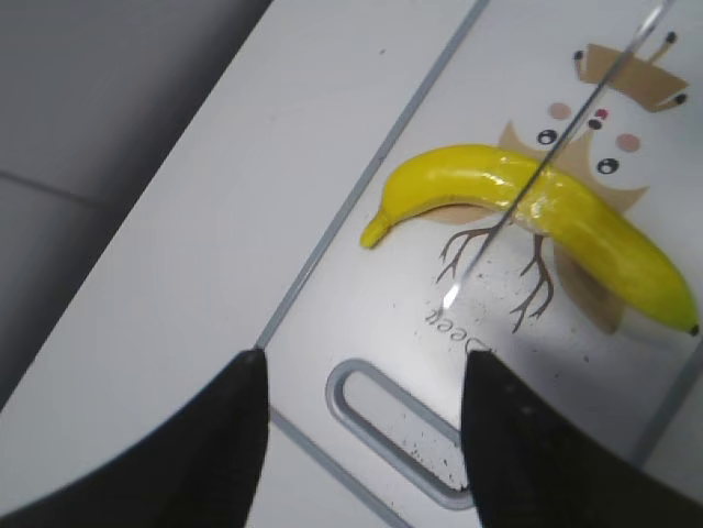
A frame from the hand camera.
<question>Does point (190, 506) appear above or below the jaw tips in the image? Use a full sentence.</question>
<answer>Point (190, 506) appears below the jaw tips in the image.</answer>
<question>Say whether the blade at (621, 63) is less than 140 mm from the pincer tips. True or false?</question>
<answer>False</answer>
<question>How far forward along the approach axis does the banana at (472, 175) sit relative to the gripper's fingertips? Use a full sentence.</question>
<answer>The fingertips would come level with the banana at (472, 175) after a forward move of 7.9 in.</answer>
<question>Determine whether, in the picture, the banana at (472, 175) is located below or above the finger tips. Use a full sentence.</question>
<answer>The banana at (472, 175) appears above the finger tips in the picture.</answer>
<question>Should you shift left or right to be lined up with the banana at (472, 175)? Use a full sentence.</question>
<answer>To grasp the banana at (472, 175), the jaws have to slide right.</answer>
